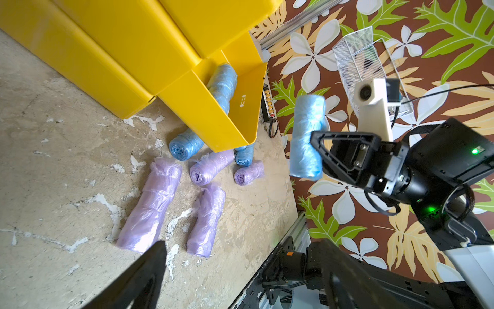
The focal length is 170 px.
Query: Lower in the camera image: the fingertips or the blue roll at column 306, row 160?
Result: the fingertips
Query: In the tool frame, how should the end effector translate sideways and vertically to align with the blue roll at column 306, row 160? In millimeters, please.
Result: 78 to the right / 21 down
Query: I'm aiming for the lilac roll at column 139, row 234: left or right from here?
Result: left
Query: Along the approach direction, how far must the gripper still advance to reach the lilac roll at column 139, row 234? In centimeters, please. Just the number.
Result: 6.7
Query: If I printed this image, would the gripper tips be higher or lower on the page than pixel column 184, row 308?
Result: higher
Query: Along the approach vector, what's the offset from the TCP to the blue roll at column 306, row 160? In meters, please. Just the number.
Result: 0.131
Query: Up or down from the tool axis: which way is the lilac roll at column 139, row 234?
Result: down
